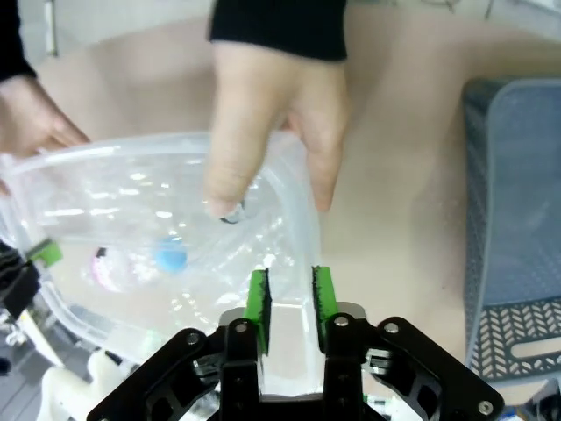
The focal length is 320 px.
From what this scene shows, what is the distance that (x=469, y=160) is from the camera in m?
0.258

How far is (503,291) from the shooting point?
1.065 feet

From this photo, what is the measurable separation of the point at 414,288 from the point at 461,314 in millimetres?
85

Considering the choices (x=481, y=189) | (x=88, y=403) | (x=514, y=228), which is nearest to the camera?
(x=481, y=189)

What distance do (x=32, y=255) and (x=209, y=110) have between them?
26.0cm

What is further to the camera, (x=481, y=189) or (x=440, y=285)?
(x=440, y=285)

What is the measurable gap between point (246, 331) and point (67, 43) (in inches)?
71.02

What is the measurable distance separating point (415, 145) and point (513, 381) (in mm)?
272

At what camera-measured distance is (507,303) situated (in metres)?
0.329

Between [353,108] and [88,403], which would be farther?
[88,403]

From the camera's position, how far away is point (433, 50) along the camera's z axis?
0.238 m

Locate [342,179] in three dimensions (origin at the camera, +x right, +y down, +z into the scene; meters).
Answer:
(0.065, -0.040, 0.331)

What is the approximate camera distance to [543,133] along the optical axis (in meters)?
0.230

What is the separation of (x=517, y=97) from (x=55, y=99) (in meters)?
0.623

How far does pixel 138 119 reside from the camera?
0.373 m

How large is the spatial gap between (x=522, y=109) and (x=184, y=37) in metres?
0.358

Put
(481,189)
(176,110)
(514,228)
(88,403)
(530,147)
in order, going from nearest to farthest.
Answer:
(481,189), (530,147), (514,228), (176,110), (88,403)

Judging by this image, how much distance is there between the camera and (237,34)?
137 mm

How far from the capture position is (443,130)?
27.1cm

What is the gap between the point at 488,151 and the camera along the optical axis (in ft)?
0.535

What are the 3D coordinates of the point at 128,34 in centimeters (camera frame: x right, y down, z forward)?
(-18.8, -22.5, 31.5)

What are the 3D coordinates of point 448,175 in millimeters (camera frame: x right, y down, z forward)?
(170, -42, 291)

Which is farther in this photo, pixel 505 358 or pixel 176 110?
pixel 176 110
